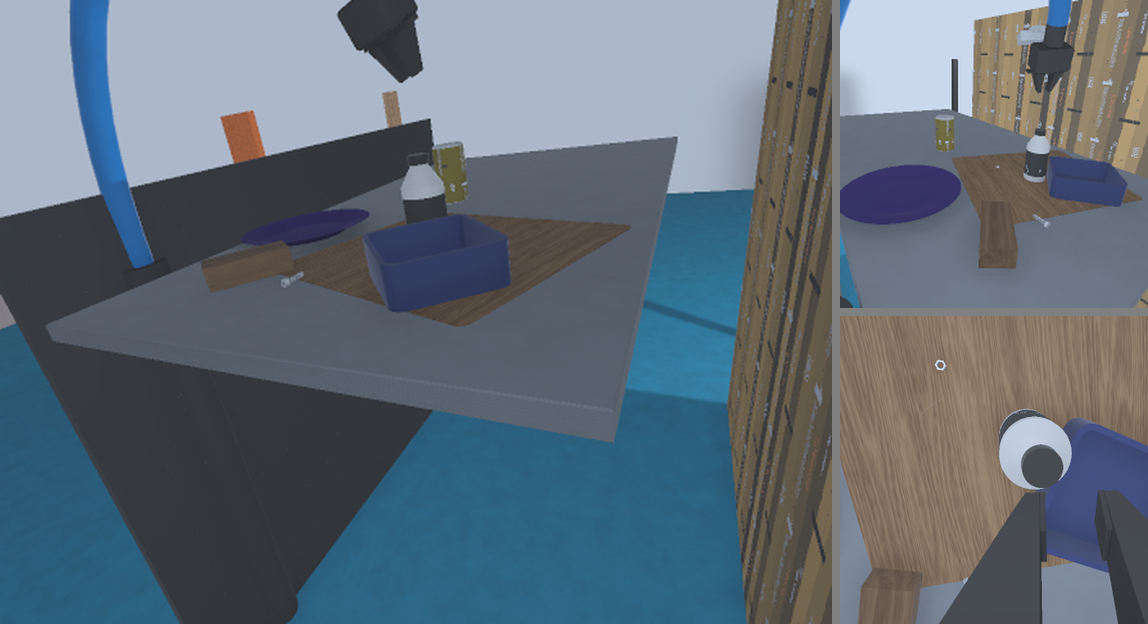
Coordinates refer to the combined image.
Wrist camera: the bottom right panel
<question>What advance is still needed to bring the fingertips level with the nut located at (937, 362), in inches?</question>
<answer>9.2 in</answer>
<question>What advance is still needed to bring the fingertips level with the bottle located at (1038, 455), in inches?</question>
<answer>3.6 in</answer>
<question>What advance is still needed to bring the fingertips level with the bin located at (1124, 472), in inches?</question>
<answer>8.2 in</answer>
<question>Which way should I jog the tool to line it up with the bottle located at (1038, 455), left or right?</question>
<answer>left</answer>
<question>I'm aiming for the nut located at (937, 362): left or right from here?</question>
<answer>left</answer>
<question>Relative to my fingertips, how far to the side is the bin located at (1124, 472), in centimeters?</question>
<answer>right 9.4 cm</answer>
